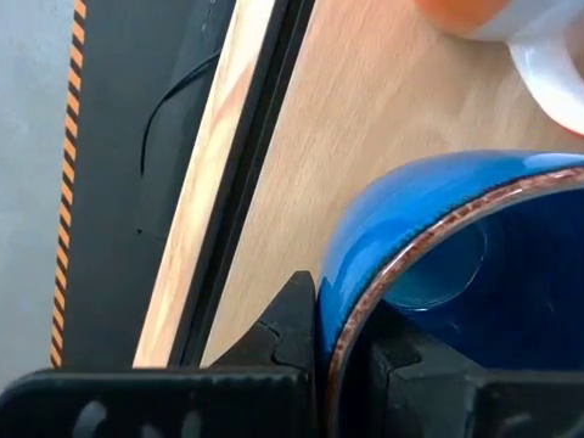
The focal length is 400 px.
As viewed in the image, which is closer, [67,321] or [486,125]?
[486,125]

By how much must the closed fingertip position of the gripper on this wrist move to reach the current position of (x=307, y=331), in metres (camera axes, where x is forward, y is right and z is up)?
(-0.039, -0.007, 0.000)

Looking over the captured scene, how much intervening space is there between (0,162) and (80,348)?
599 mm

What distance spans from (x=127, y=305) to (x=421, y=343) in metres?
1.21

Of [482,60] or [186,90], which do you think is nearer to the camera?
[482,60]

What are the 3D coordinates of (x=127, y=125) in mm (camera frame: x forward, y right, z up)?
(1076, -452, 255)

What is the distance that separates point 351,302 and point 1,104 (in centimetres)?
139.2

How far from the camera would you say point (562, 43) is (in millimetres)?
105

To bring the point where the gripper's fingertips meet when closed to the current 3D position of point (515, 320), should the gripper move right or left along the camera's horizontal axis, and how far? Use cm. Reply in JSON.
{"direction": "right", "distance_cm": 6.3}

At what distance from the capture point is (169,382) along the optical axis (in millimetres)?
34

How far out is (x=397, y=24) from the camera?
0.16 meters

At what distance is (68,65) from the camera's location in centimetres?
108.4

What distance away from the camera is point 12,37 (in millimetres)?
1095

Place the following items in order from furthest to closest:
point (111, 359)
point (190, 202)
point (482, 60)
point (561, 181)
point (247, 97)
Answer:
point (111, 359) → point (190, 202) → point (247, 97) → point (482, 60) → point (561, 181)

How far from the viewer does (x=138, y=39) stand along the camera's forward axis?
1047mm

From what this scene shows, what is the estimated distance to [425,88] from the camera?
0.16m

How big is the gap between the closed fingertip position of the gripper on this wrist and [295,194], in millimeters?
70

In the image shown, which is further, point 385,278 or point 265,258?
point 265,258

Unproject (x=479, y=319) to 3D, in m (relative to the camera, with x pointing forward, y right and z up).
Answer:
(0.135, 0.065, -0.035)

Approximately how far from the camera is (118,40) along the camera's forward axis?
3.464 feet

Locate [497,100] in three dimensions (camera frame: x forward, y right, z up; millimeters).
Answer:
(157, 82, 47)

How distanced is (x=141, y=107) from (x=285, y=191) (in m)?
1.02

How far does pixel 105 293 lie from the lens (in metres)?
1.15

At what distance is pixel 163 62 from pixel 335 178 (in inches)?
40.39

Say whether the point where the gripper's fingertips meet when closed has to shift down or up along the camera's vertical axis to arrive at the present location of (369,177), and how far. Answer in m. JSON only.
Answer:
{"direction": "up", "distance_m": 0.038}

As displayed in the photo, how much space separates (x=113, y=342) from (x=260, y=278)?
1158 millimetres

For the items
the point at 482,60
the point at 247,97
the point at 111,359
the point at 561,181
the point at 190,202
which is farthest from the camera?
the point at 111,359
